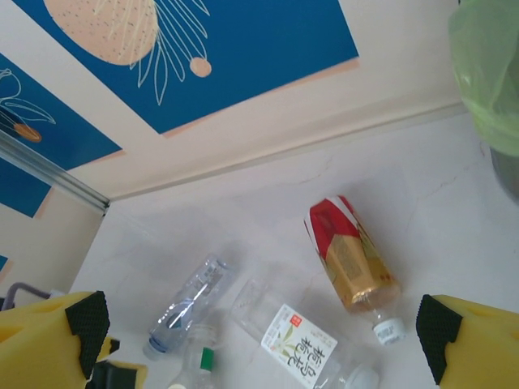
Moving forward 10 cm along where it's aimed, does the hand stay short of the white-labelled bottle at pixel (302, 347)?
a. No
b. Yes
b.
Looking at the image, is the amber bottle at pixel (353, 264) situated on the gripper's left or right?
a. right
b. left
a.
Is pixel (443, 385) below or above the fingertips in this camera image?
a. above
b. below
b.
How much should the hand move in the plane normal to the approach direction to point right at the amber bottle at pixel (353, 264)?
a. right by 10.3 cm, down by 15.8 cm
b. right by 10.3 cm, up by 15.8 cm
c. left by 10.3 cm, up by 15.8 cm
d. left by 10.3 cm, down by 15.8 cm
a.
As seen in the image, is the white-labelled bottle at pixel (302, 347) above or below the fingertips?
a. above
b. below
b.
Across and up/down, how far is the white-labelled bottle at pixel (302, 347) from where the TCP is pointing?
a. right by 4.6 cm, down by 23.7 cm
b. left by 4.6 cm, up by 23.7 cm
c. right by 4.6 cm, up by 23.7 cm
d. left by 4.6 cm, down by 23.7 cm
a.
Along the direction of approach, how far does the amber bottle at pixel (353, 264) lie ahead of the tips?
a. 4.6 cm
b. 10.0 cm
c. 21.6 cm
c.
